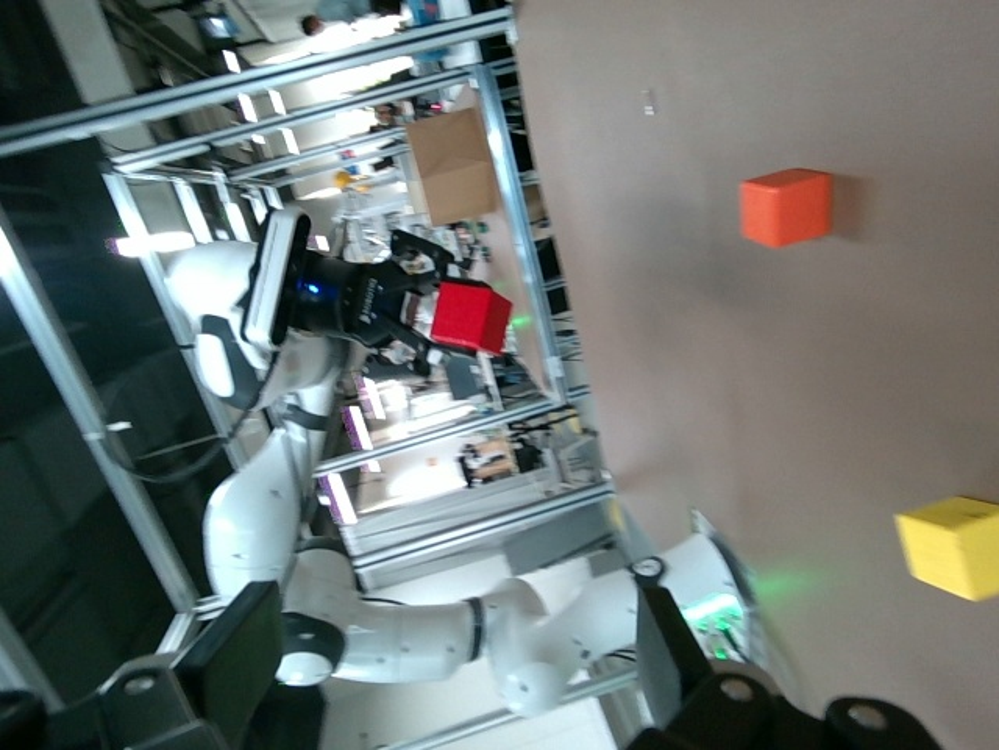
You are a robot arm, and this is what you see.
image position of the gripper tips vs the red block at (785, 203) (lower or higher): lower
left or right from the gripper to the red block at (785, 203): right
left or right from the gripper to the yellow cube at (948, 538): right
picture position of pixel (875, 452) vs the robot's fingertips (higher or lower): higher
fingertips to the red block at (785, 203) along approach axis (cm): 32
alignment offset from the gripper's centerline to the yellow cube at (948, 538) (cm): right by 30, down by 7
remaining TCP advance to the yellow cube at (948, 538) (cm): 21
